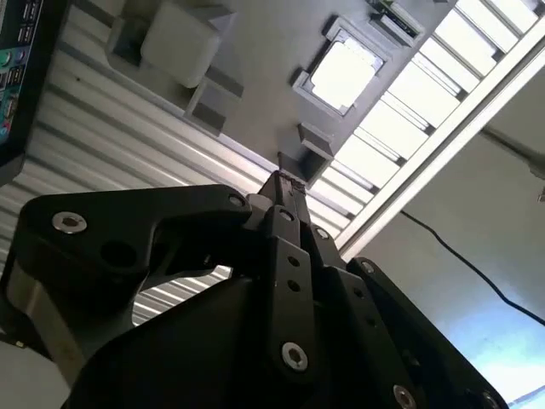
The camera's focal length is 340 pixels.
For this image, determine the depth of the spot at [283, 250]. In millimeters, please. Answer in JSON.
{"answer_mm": 93}
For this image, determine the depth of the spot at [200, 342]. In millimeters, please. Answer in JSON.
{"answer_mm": 66}
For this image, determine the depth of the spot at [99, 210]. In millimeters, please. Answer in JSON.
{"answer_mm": 78}
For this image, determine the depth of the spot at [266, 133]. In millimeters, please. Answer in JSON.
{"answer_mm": 316}
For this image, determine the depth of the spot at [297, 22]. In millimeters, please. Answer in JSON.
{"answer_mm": 268}
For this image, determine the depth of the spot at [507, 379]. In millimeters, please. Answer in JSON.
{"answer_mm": 1996}
